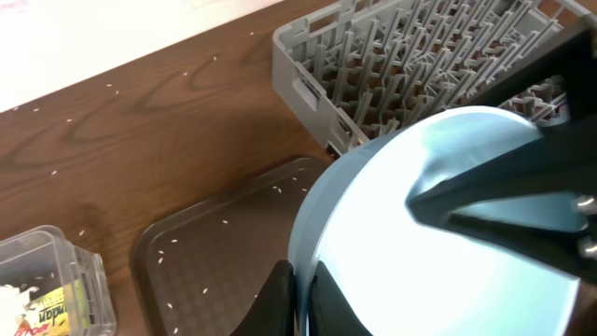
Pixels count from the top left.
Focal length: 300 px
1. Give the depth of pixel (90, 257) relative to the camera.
365 millimetres.
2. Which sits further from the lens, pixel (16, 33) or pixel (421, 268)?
Pixel (16, 33).
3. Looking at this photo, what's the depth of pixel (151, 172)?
449 millimetres.
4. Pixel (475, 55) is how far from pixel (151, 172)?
605 millimetres.
